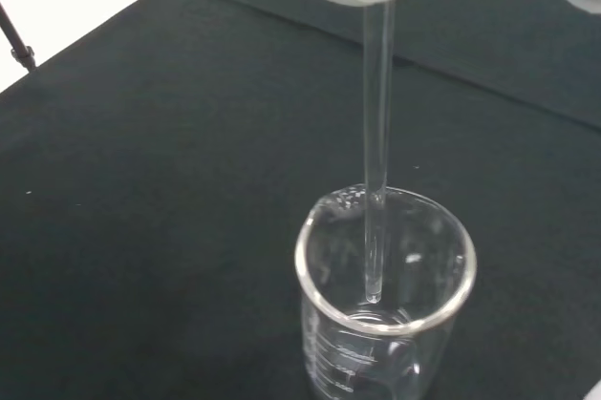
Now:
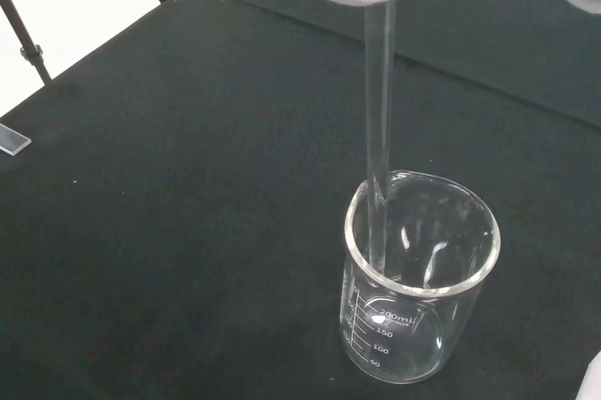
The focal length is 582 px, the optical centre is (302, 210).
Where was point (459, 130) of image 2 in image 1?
[447, 133]
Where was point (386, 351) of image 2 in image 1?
[350, 390]
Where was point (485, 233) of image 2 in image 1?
[459, 255]
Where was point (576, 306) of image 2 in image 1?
[572, 332]
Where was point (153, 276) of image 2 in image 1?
[105, 298]
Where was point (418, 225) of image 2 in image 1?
[386, 241]
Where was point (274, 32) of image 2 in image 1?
[253, 30]
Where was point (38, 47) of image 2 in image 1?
[29, 48]
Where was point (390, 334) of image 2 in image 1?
[352, 372]
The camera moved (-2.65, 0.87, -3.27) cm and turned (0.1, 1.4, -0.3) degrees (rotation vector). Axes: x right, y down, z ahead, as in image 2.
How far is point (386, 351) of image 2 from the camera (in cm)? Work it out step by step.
Same point in image 1: (350, 390)
Lens distortion: small
Corrected for the turn = (350, 390) rotated by (-0.1, -1.4, 0.3) degrees = (335, 391)
Shift in x = 335 - 386 = -51 px
Pixels from centre = 335 - 302 = 33 px
Depth = (focal length * move right - pixels from centre * move ahead) / shift = (582 * (-2.65) - 33 * (-3.27)) / (-51) = (-1542.3 - (-107.91)) / (-51) = -1434.39 / (-51) = 28.1 cm
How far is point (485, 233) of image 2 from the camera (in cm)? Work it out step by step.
Same point in image 1: (459, 255)
Lens distortion: small
Corrected for the turn = (459, 255) rotated by (-0.1, -1.4, 0.3) degrees = (444, 257)
Shift in x = 444 - 485 = -41 px
Pixels from centre = 444 - 302 = 142 px
Depth = (focal length * move right - pixels from centre * move ahead) / shift = (582 * (-2.65) - 142 * (-3.27)) / (-41) = (-1542.3 - (-464.34)) / (-41) = -1077.96 / (-41) = 26.3 cm
